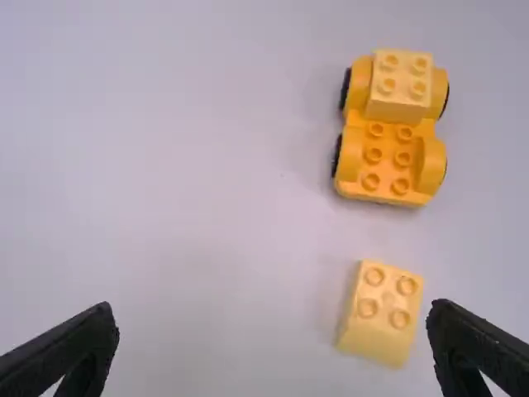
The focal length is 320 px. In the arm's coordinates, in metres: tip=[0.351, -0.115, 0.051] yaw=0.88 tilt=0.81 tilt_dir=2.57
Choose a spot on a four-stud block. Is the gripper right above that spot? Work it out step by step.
Four-stud block: at (382, 308)
Going straight down, the gripper lands at: (292, 317)
Gap right in the picture ≈ 0.045 m
Gap up in the picture ≈ 0.004 m
Picture right, in the arm's axes = (cos(yaw), sin(yaw)) = (cos(0.88), sin(0.88)) = (0.637, 0.771)
Picture up, in the arm's axes = (-sin(yaw), cos(yaw)) = (-0.771, 0.637)
Move = gap right × picture right + gap up × picture up = 0.045 × (0.637, 0.771) + 0.004 × (-0.771, 0.637) = (0.026, 0.037) m
Goal = tip + move = (0.351, -0.115) + (0.026, 0.037) = (0.377, -0.078) m
Length of the move = √(0.026² + 0.037²) = 0.045 m
Lined up (within 0.02 m)? 0.045 ≥ 0.02, so no
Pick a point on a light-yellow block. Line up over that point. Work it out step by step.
Light-yellow block: at (401, 87)
Going straight down, the gripper lands at: (292, 317)
Gap right in the picture ≈ 0.065 m
Gap up in the picture ≈ 0.116 m
Picture right, in the arm's axes = (cos(yaw), sin(yaw)) = (cos(0.88), sin(0.88)) = (0.637, 0.771)
Picture up, in the arm's axes = (-sin(yaw), cos(yaw)) = (-0.771, 0.637)
Move = gap right × picture right + gap up × picture up = 0.065 × (0.637, 0.771) + 0.116 × (-0.771, 0.637) = (-0.048, 0.124) m
Goal = tip + move = (0.351, -0.115) + (-0.048, 0.124) = (0.303, 0.009) m
Length of the move = √((-0.048)² + 0.124²) = 0.133 m
Lined up to begin with (within 0.02 m)? 0.133 ≥ 0.02, so no
